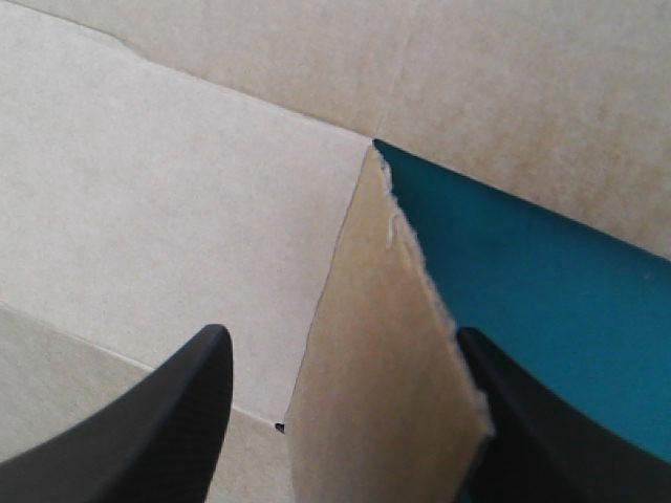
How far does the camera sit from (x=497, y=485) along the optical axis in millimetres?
91

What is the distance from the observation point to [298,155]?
5.94 inches

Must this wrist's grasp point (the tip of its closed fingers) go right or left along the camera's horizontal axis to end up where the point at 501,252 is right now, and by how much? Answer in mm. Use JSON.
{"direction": "right", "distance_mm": 45}

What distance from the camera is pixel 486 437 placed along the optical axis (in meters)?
0.096

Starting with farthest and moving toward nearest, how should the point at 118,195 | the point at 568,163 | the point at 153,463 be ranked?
the point at 118,195
the point at 568,163
the point at 153,463

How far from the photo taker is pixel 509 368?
0.324 ft

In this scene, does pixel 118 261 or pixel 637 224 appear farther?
pixel 118 261

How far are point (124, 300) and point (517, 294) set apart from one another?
14.3 cm

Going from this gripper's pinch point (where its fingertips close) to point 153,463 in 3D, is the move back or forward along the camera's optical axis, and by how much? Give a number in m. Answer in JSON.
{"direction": "back", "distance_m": 0.050}

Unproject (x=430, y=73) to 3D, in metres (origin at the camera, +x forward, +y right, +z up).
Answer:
(0.126, 0.023, 0.037)

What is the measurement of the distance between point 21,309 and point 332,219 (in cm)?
14.9

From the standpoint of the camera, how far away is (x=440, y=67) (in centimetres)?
12.4

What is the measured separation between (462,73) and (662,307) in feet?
0.264

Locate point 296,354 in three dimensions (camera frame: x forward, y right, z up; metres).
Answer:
(0.192, -0.014, -0.047)

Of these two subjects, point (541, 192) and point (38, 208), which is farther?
point (38, 208)

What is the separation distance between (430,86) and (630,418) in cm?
11.9

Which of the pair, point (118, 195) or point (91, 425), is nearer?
point (91, 425)

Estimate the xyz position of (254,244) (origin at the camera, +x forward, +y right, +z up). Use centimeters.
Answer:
(17.4, -2.7, -0.6)

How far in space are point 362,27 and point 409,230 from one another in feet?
0.183

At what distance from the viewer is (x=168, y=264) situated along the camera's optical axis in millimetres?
190

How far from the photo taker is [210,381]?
101 millimetres

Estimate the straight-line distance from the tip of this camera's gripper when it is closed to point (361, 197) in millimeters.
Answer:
49

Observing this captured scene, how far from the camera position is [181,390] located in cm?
8.7

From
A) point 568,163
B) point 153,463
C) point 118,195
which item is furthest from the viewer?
point 118,195

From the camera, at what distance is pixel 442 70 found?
0.407 ft

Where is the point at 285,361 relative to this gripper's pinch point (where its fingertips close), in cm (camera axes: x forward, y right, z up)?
(7.1, -2.0, -1.8)

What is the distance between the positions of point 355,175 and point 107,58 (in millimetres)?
83
